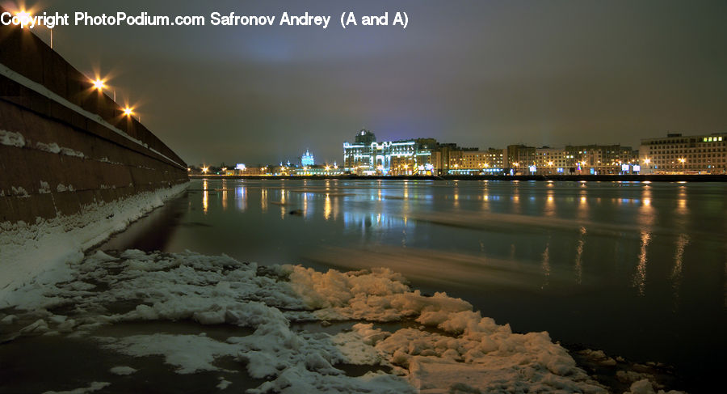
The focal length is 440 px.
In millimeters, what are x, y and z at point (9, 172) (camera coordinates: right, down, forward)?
(-5356, -366, 6695)

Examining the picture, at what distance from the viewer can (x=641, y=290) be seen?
23.9ft

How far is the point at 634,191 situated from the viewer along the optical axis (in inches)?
2329

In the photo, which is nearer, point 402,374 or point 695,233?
point 402,374

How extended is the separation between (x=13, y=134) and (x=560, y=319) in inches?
344

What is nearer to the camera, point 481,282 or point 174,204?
point 481,282

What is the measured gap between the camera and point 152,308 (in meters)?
5.29

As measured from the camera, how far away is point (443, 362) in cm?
430

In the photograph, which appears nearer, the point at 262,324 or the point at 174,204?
the point at 262,324

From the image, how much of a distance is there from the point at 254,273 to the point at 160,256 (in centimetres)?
271

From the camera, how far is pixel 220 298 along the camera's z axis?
19.6 ft

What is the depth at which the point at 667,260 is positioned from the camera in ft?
32.4

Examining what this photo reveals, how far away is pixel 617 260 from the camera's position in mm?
10023

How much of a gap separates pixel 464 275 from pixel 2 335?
22.2 feet

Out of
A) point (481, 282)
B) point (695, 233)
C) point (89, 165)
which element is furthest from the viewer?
point (695, 233)

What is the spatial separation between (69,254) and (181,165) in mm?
72147

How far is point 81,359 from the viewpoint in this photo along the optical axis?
379 cm

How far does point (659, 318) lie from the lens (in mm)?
5816

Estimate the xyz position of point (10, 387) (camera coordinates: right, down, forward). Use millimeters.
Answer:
(-2594, 1397, 3258)

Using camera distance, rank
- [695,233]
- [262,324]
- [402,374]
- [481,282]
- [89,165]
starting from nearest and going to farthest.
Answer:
[402,374]
[262,324]
[481,282]
[89,165]
[695,233]

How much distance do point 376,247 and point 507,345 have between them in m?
7.16

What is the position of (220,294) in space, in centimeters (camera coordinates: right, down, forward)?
(-201, 138, 625)

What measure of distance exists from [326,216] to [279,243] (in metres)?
8.98
